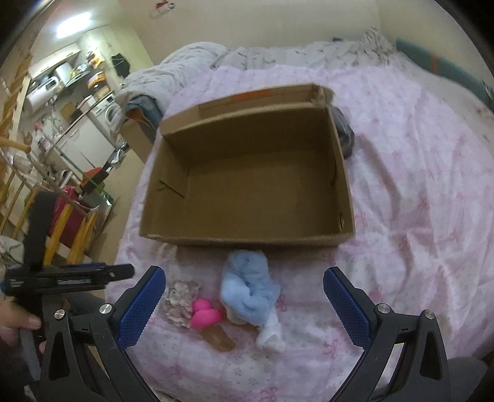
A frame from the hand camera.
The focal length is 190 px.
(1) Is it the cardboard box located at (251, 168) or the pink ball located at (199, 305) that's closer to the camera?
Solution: pink ball
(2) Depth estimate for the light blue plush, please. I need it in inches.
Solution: 7.7
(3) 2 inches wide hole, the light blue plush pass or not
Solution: no
